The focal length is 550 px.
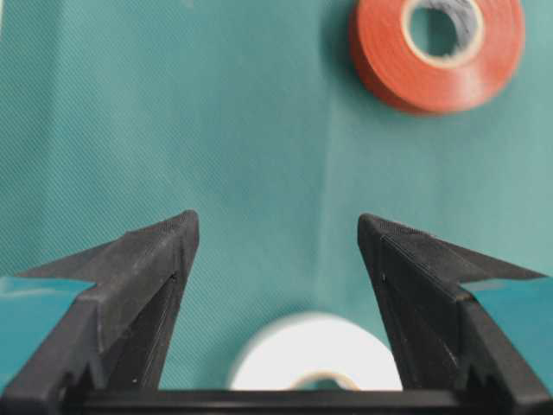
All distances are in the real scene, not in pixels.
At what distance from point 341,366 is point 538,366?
0.479ft

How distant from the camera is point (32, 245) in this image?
22.3cm

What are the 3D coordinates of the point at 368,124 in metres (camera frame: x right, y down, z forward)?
(0.045, -0.036, 0.246)

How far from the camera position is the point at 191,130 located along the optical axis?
0.771 ft

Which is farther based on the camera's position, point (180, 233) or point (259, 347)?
point (259, 347)

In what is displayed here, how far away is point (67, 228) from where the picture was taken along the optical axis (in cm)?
22.6

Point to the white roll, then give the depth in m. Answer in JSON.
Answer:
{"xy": [315, 354], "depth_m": 0.222}

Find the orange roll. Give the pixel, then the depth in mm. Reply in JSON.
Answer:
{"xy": [436, 47], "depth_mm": 251}

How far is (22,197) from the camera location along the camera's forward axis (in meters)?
0.223

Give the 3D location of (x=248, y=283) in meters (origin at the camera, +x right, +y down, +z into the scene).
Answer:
(-0.008, 0.034, 0.237)

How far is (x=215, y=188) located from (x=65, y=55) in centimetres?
8.3

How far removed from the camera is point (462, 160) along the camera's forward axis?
0.252 meters

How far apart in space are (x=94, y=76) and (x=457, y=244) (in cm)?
17.6

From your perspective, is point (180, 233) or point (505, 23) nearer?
point (180, 233)

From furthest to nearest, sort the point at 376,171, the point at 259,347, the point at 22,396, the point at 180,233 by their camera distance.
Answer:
the point at 376,171 > the point at 259,347 > the point at 180,233 > the point at 22,396

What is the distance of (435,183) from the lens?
0.250 m

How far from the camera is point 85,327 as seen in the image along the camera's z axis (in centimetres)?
8.9

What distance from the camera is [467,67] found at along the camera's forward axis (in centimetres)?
23.3
